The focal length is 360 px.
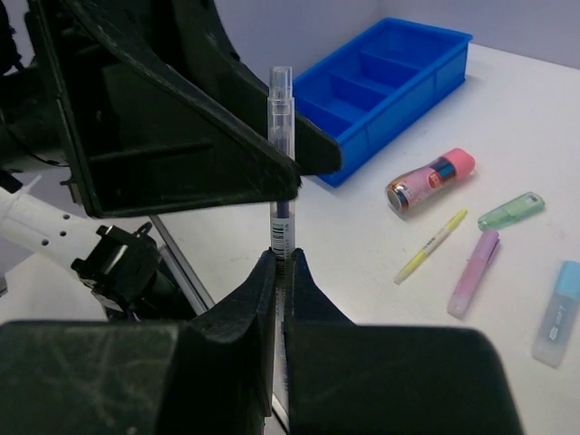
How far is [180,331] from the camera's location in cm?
3.6

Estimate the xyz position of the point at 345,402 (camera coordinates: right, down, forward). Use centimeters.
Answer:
(0.4, 1.6, 2.9)

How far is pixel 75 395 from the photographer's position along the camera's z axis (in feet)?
0.098

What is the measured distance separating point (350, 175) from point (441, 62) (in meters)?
0.230

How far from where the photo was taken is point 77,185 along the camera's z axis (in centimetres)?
13.9

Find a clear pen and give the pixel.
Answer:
(279, 127)

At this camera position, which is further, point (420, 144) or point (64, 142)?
point (420, 144)

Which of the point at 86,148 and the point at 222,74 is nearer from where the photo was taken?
the point at 86,148

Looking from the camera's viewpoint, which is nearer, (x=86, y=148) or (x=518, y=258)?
(x=86, y=148)

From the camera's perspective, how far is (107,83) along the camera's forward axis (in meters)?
0.134

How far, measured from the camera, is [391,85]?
677 mm

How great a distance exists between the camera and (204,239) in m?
0.579

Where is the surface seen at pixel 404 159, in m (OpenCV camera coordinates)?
(0.171, -0.090, 0.569)

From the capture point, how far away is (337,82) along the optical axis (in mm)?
674

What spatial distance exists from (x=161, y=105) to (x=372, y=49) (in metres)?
0.677

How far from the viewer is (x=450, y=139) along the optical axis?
22.36 inches

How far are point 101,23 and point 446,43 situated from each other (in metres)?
0.638

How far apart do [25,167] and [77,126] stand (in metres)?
0.100
